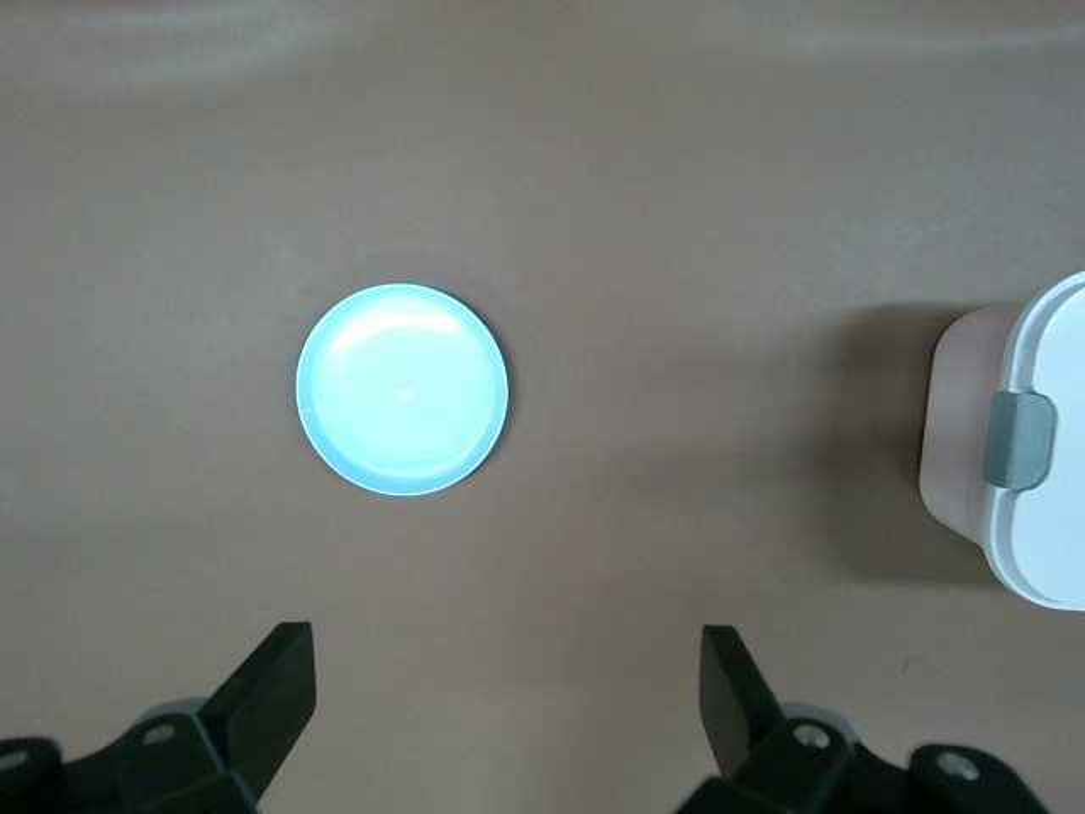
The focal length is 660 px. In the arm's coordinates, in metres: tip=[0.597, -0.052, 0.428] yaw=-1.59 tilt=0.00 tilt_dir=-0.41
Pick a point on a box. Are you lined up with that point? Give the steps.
Box: at (1043, 441)
Where the gripper would land: (536, 442)
Offset right in the picture: about 0.343 m
Offset up in the picture: about 0.014 m
Picture right, in the arm's axes = (cos(yaw), sin(yaw)) = (cos(-1.59), sin(-1.59)) = (-0.019, -1.000)
Picture up, in the arm's axes = (-sin(yaw), cos(yaw)) = (1.000, -0.019)
Move = offset right * picture right + offset up * picture up = 0.343 * (-0.019, -1.000) + 0.014 * (1.000, -0.019) = (0.007, -0.343) m
New position = tip + move = (0.597, -0.052) + (0.007, -0.343) = (0.604, -0.395) m
Length of the move = sqrt(0.007^2 + (-0.343)^2) = 0.343 m
Lined up (within 0.02 m)? 0.343 >= 0.02, so no
